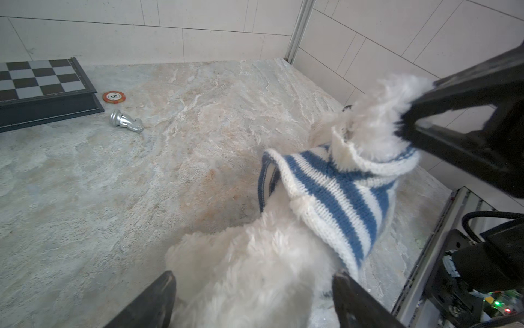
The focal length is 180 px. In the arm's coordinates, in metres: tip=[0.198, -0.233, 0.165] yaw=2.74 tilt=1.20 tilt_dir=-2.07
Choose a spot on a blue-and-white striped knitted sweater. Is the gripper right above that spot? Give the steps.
Blue-and-white striped knitted sweater: pixel (334, 184)
Going straight down, the gripper lands at: (218, 319)
Error right in the image: about 0.044 m
Error up in the image: about 0.043 m
Image right, in the arm's axes = (cos(yaw), sin(yaw)) = (cos(2.74), sin(2.74)) = (-0.920, 0.391)
Image up, in the arm's axes = (-sin(yaw), cos(yaw)) = (-0.391, -0.920)
Move = error right * image right + error up * image up = 0.044 * (-0.920, 0.391) + 0.043 * (-0.391, -0.920) = (-0.057, -0.022) m
Target = tip + move = (0.198, -0.233) + (-0.057, -0.022) = (0.141, -0.255) m
Length of the move = sqrt((-0.057)^2 + (-0.022)^2) = 0.061 m
Lined up (within 0.02 m)? 0.061 >= 0.02, so no
